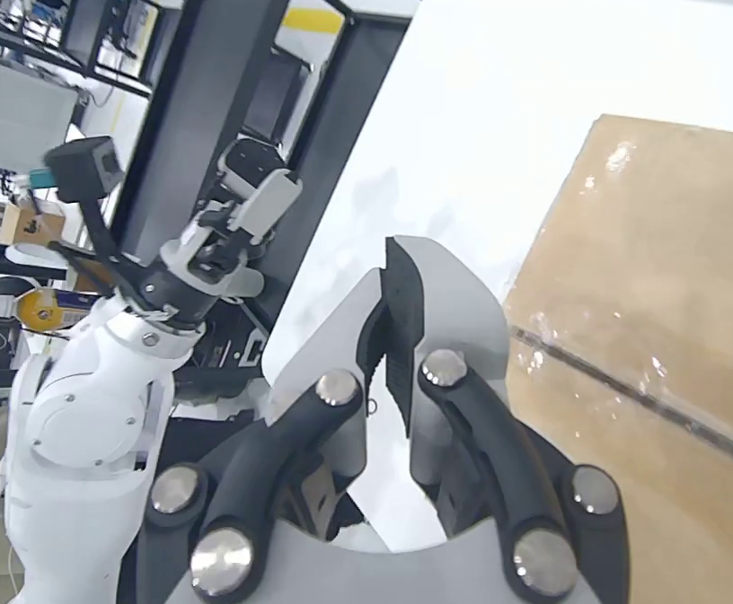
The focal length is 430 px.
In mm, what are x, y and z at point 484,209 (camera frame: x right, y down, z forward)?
(117, -84, 435)

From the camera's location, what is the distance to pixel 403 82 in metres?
0.523

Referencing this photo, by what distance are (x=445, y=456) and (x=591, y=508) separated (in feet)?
0.099

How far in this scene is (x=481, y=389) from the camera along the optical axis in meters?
0.084

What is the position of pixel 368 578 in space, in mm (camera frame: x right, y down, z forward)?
(0, 38, 63)

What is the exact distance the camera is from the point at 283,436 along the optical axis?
7.9 centimetres

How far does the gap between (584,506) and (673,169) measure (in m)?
0.168

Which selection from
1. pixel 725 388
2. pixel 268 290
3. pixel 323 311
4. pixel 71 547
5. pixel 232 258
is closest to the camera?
pixel 725 388

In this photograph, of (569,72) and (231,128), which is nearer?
(569,72)

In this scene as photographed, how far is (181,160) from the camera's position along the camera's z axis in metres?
0.746

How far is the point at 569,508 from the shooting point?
70 mm

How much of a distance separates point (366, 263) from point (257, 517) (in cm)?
48.4

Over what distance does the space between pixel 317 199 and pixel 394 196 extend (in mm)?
552

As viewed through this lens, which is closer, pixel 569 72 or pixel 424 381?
pixel 424 381

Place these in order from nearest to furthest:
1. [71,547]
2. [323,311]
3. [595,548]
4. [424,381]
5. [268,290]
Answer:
[595,548]
[424,381]
[71,547]
[323,311]
[268,290]

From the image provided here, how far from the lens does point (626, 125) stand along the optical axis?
0.188m

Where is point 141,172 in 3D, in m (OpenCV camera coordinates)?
(-0.463, -0.249, 0.893)

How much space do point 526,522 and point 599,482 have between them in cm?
1.7

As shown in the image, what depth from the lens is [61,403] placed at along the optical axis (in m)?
0.345

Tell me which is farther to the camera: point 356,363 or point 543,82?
point 543,82

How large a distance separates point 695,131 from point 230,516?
215 mm

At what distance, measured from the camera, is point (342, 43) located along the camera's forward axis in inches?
39.33

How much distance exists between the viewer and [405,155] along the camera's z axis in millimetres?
515
